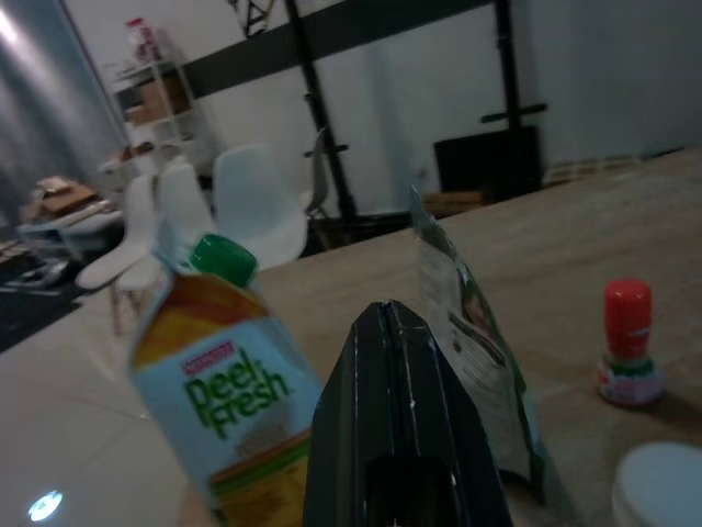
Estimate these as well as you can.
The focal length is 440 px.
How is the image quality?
Dim and somewhat blurry.
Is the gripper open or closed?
The gripper looks closed, with its dark fingers together.
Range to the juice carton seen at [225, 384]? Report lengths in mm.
182
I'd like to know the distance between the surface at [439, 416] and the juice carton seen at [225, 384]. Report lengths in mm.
132
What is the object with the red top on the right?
It is a small bottle or shaker with a red cap and a colourful label.
